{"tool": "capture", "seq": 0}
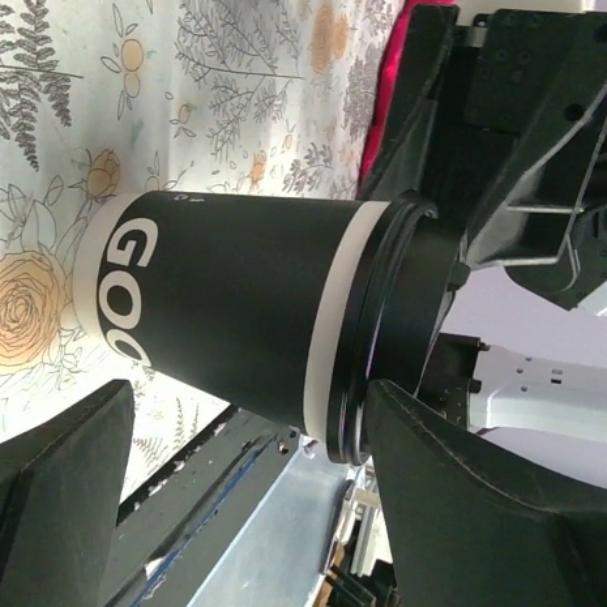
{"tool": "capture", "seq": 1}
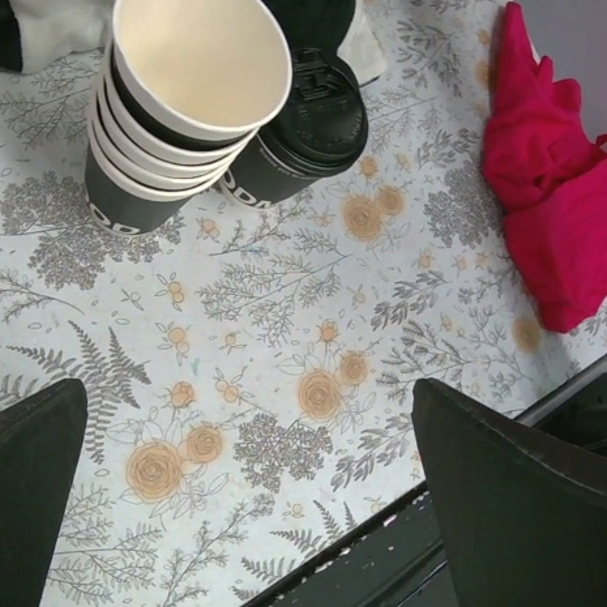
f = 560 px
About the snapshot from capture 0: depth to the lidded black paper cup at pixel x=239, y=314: 16.5 cm.
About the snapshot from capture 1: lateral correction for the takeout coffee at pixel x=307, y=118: Right by 3.3 cm.
